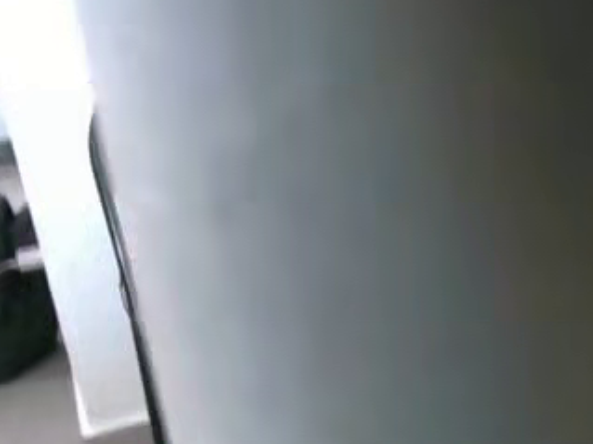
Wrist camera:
[request] depth from camera for the point at (554,342)
Round it. Reply in plain English.
[reply] Roughly 2 in from the viewpoint.
[request] Give the depth of the point at (460,236) relative to the camera. Round it. Reply in plain English.
[reply] Somewhere near 2 in.
[request] Find the distance between the point at (471,207) and the camera. Round it. Reply in plain English.
[reply] The depth is 2 in.
[request] What distance separates the point at (482,212) from the camera? Round it. Reply in plain English.
[reply] The point at (482,212) sits about 2 in away.
